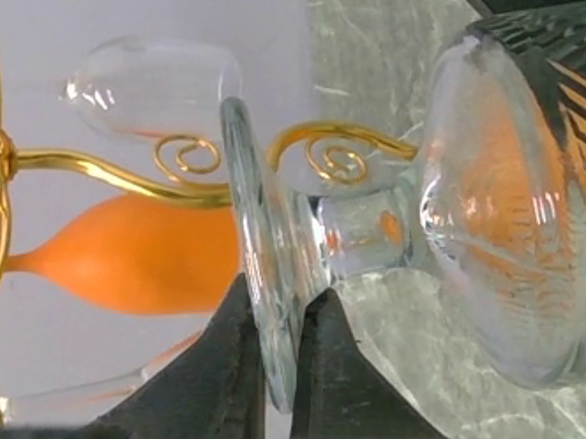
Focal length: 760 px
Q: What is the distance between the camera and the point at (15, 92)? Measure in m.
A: 0.617 m
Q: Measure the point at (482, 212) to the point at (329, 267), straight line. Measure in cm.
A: 2.8 cm
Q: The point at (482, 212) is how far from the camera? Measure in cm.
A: 12.1 cm
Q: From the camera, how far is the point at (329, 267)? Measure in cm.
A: 13.3 cm
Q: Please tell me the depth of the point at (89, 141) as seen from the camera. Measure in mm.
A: 641 mm
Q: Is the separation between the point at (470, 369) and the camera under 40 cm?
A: no
